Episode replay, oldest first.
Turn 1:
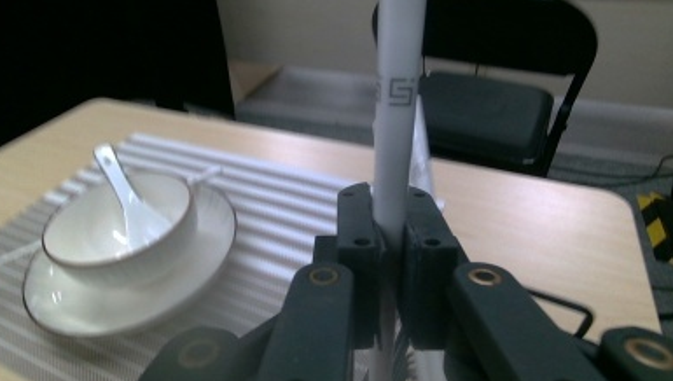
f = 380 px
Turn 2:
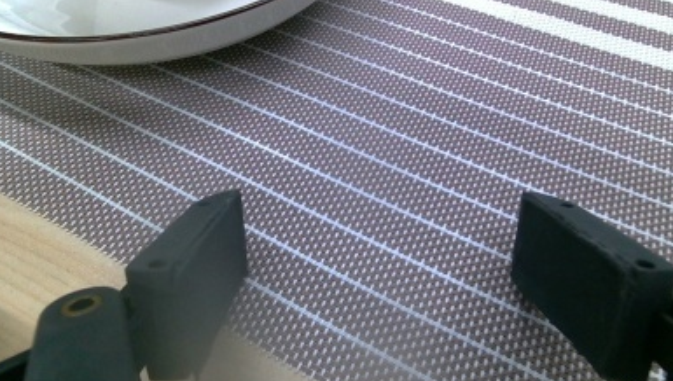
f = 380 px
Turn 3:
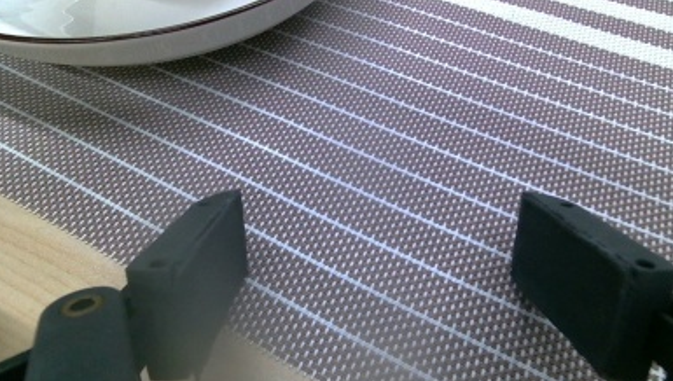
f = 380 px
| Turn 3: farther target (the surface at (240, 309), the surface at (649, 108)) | The surface at (649, 108). |
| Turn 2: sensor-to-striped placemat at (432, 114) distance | 5.2 inches. |
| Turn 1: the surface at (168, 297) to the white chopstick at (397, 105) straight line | 12.7 inches. |
